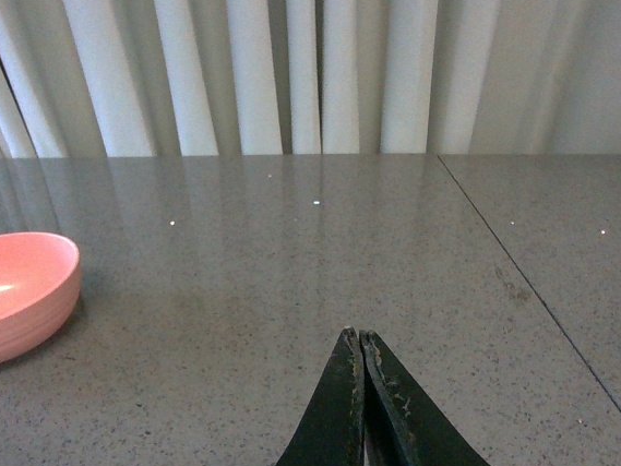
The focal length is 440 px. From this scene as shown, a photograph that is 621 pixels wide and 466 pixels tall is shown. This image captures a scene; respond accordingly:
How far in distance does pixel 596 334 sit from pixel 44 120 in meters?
0.775

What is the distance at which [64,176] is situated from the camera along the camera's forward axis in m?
0.626

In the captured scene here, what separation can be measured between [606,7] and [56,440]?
32.31 inches

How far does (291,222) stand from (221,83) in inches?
12.08

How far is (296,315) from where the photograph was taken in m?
0.352

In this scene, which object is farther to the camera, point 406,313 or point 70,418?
point 406,313

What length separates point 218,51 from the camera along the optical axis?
654mm

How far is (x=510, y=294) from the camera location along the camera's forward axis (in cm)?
37.4

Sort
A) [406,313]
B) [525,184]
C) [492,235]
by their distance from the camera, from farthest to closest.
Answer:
[525,184]
[492,235]
[406,313]

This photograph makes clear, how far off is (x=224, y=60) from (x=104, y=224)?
0.317 metres

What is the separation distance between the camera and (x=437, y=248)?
1.453 feet

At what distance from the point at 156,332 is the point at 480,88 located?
1.913 ft

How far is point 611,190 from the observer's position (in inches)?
22.28

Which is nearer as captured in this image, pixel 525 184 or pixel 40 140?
pixel 525 184

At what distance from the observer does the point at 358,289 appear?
1.253 feet

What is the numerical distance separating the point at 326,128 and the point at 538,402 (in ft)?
1.660

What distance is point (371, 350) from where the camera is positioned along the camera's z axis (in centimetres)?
8.8

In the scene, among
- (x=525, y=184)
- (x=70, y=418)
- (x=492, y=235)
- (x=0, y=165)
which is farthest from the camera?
(x=0, y=165)

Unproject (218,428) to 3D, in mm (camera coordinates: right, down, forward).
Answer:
(-56, 119, 260)

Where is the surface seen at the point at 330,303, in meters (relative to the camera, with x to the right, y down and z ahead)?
(0.016, 0.060, 0.365)

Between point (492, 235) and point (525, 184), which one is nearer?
point (492, 235)

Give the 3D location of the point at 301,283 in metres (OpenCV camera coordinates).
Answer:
(-0.008, 0.045, 0.391)

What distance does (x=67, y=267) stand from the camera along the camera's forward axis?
1.140 ft
